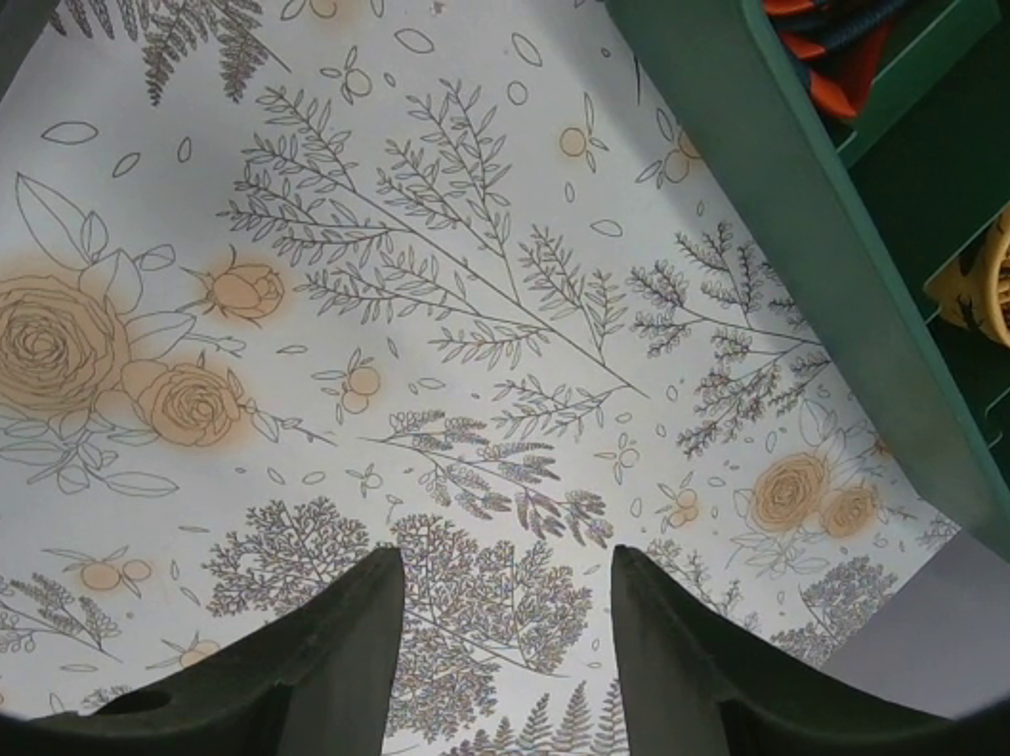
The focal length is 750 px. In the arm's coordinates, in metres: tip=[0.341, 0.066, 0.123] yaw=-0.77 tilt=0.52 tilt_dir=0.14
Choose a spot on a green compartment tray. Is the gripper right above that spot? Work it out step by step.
Green compartment tray: at (989, 86)
Going straight down, the gripper lands at: (397, 378)
Offset right in the image ≈ 0.186 m
Offset up in the image ≈ 0.086 m
Image right, in the arm's axes = (cos(yaw), sin(yaw)) = (cos(-0.77), sin(-0.77)) = (0.718, -0.696)
Image up, in the arm's axes = (-sin(yaw), cos(yaw)) = (0.696, 0.718)
Move = offset right × image right + offset up × image up = 0.186 × (0.718, -0.696) + 0.086 × (0.696, 0.718) = (0.193, -0.068) m
Goal = tip + move = (0.341, 0.066) + (0.193, -0.068) = (0.534, -0.002) m
Distance to move = √(0.193² + (-0.068)²) = 0.205 m
Lined up (within 0.02 m)? 0.205 ≥ 0.02, so no
